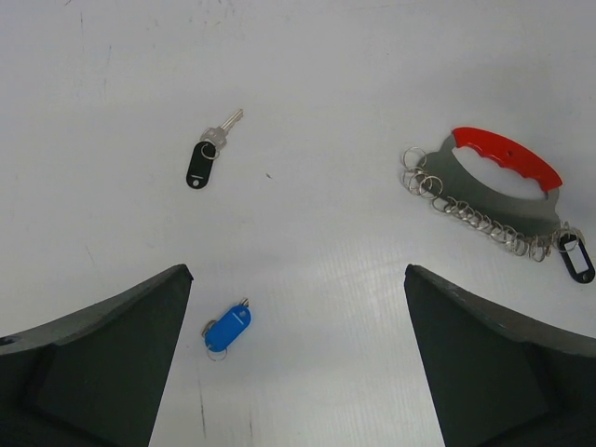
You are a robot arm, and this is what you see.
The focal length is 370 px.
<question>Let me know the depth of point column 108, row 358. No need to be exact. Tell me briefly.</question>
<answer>It's about 9 centimeters away.</answer>
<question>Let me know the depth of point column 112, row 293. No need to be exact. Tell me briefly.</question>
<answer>It's about 33 centimeters away.</answer>
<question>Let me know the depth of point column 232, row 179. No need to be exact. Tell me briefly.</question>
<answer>It's about 35 centimeters away.</answer>
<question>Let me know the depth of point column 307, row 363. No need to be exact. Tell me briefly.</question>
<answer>It's about 33 centimeters away.</answer>
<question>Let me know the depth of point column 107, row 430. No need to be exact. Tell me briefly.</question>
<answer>It's about 9 centimeters away.</answer>
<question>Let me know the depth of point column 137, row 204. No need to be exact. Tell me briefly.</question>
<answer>It's about 35 centimeters away.</answer>
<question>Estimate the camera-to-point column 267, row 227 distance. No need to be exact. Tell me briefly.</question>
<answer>I'd estimate 35 centimeters.</answer>
